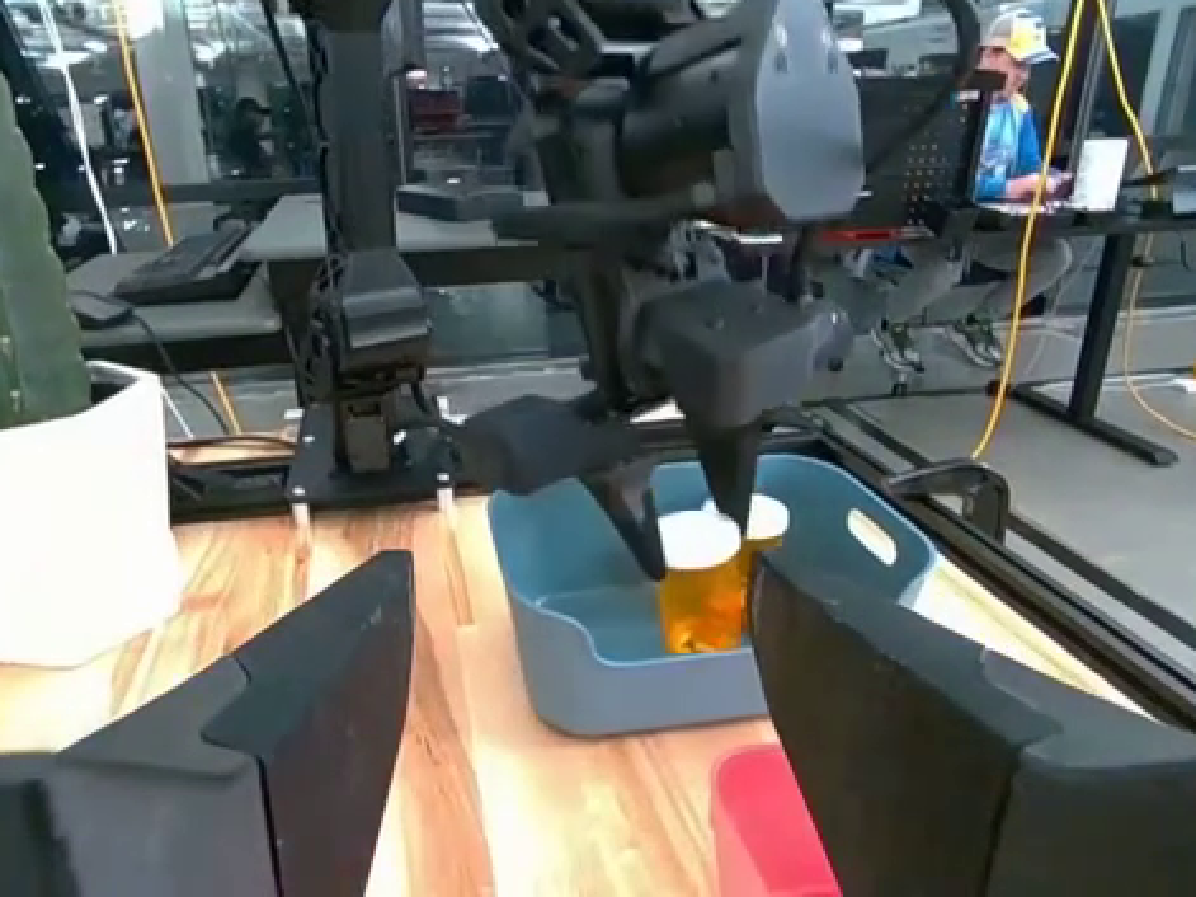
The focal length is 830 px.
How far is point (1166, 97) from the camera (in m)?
3.824
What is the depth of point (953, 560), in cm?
53.4
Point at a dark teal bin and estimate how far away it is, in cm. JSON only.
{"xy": [613, 684], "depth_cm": 36.7}
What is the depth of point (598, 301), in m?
0.348
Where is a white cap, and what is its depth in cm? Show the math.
Pixel: (697, 532)
Opposite edges: (661, 541), (740, 541)
Size in pixels = 740 - 661 = 79 px
Physical size: about 3.9 cm
Depth = focal length * physical size / size in pixels = 830 * 3.9 / 79 = 41.0 cm
